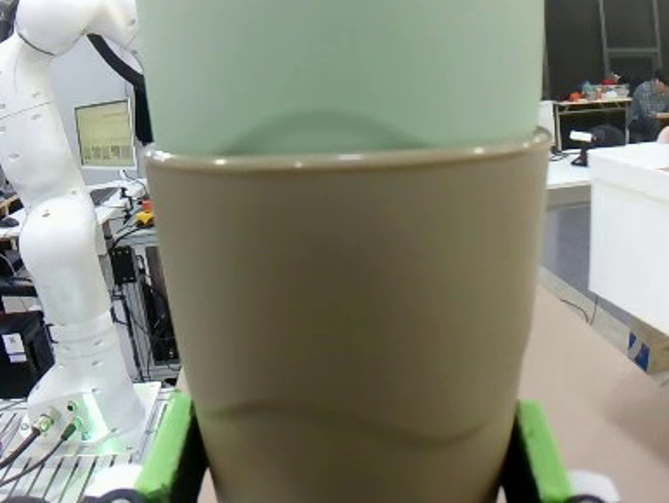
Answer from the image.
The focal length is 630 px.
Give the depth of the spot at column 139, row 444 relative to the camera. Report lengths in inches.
36.2 in
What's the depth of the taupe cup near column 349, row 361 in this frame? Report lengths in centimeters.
9.0 cm
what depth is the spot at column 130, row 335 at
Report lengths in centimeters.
242.9 cm
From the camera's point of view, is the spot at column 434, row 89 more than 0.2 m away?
Nope
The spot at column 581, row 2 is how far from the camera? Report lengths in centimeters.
603.4 cm
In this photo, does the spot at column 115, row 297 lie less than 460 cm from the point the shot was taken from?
Yep
